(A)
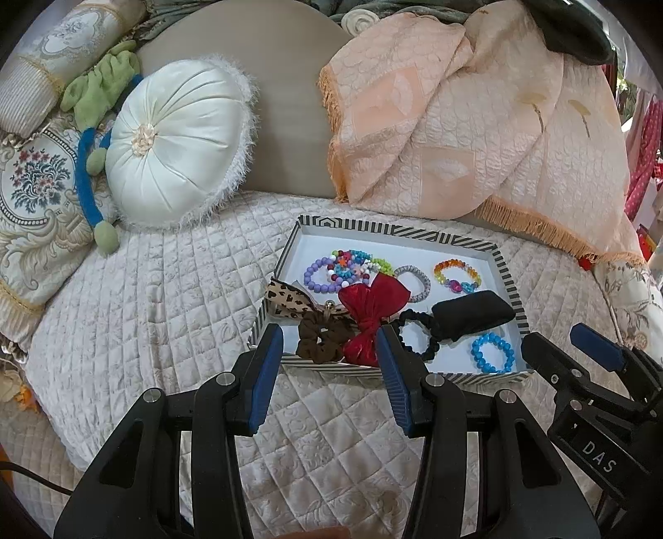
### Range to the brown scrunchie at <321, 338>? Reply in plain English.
The brown scrunchie at <321, 338> is at a depth of 25.6cm.

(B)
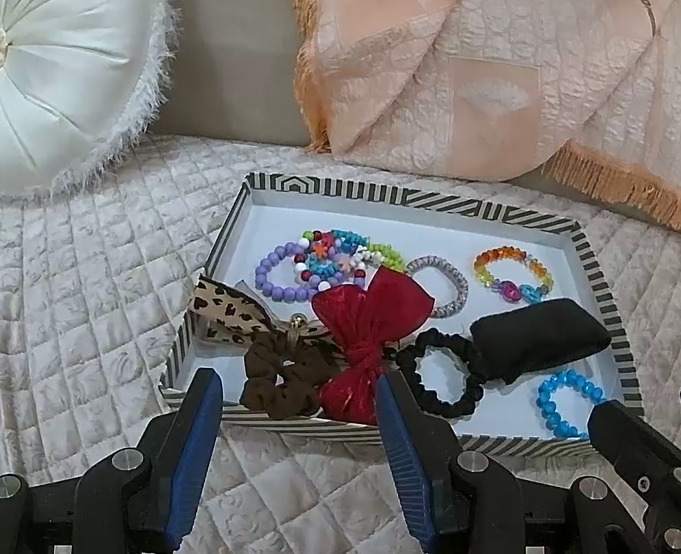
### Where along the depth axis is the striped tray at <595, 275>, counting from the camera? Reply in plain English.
In this image, the depth of the striped tray at <595, 275> is roughly 33.4cm.

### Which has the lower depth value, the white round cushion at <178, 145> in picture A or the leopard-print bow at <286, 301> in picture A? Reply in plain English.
Comparing the white round cushion at <178, 145> in picture A with the leopard-print bow at <286, 301> in picture A, the nearer to the camera is the leopard-print bow.

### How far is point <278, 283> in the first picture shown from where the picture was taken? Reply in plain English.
The z-distance from the camera to point <278, 283> in the first picture shown is 27.2cm.

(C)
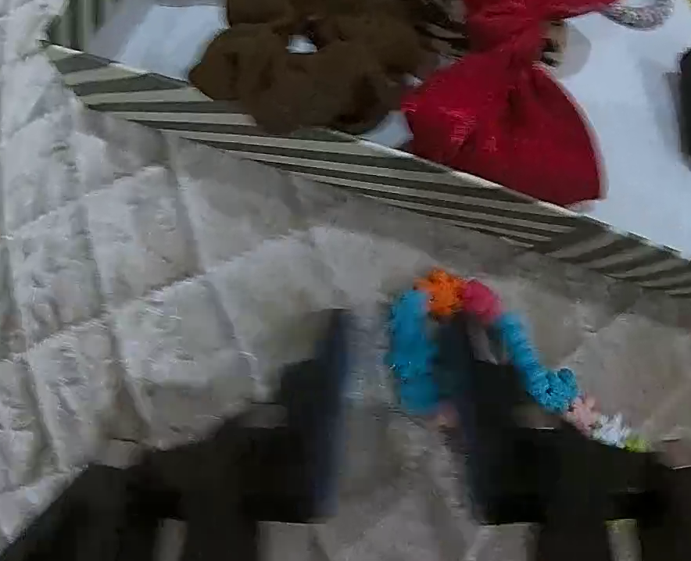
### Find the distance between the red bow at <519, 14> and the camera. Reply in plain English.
From the look of it, the red bow at <519, 14> is 11.0cm from the camera.

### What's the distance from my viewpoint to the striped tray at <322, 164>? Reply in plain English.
The range from the camera to the striped tray at <322, 164> is 11.6cm.

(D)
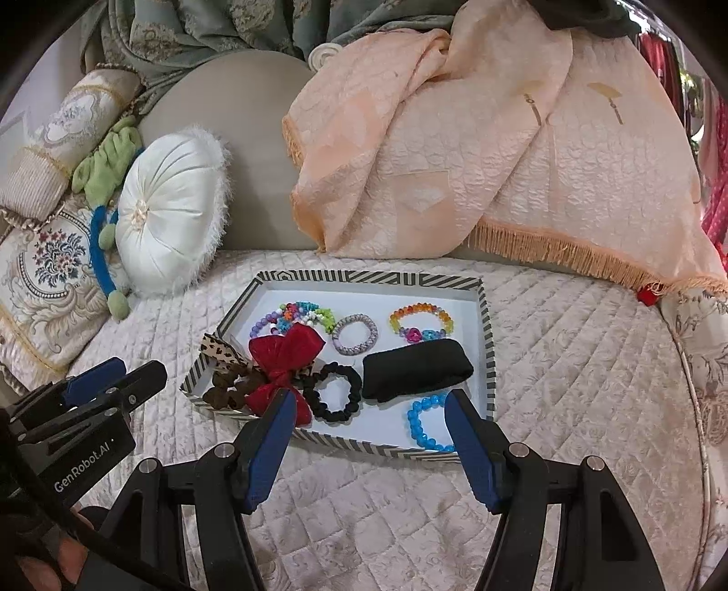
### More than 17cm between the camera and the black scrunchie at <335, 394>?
yes

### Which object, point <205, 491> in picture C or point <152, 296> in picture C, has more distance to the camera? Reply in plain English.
Of point <205, 491> in picture C and point <152, 296> in picture C, the more remote from the camera is point <152, 296> in picture C.

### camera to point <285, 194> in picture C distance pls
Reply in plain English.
Point <285, 194> in picture C appears at a camera distance of 13.3cm.

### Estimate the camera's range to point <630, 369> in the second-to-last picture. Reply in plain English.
The photo places point <630, 369> in the second-to-last picture at a depth of 12.9cm.

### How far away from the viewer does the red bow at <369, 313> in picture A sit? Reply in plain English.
The photo places the red bow at <369, 313> in picture A at a depth of 26.5cm.

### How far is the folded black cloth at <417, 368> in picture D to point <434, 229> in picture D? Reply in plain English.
The Euclidean distance from the folded black cloth at <417, 368> in picture D to point <434, 229> in picture D measures 23.6cm.

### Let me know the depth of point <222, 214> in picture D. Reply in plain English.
In camera coordinates, point <222, 214> in picture D has a depth of 45.1cm.

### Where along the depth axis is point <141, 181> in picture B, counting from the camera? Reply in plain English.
The range from the camera to point <141, 181> in picture B is 42.5cm.

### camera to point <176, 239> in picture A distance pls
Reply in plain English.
The camera sees point <176, 239> in picture A at a depth of 41.0cm.

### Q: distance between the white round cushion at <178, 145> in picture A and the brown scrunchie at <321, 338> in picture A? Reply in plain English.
The vector from the white round cushion at <178, 145> in picture A to the brown scrunchie at <321, 338> in picture A has a length of 39.7cm.

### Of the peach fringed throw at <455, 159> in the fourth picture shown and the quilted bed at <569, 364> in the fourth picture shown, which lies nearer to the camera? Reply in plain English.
The nearer to the camera, of the peach fringed throw at <455, 159> in the fourth picture shown and the quilted bed at <569, 364> in the fourth picture shown, is the quilted bed.

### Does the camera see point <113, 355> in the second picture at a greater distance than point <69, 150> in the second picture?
no

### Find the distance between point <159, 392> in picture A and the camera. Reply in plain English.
Point <159, 392> in picture A is at a depth of 6.6cm.

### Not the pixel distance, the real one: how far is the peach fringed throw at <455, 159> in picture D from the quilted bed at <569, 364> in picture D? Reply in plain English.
The 3D distance between the peach fringed throw at <455, 159> in picture D and the quilted bed at <569, 364> in picture D comes to 30.8cm.

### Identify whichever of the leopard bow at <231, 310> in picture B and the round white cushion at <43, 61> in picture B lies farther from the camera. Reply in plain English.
For the leopard bow at <231, 310> in picture B versus the round white cushion at <43, 61> in picture B, the deeper object is the round white cushion.

